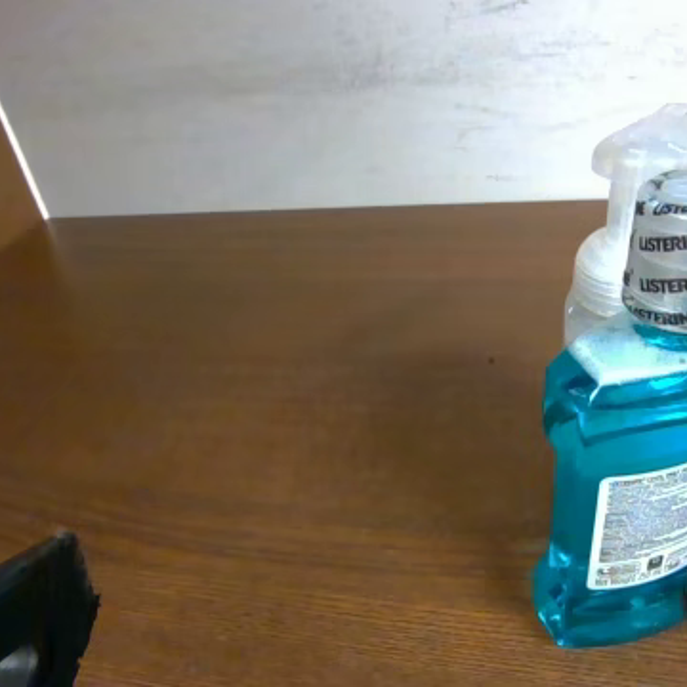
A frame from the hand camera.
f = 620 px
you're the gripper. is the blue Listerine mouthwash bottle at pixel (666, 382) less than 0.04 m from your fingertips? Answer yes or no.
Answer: No.
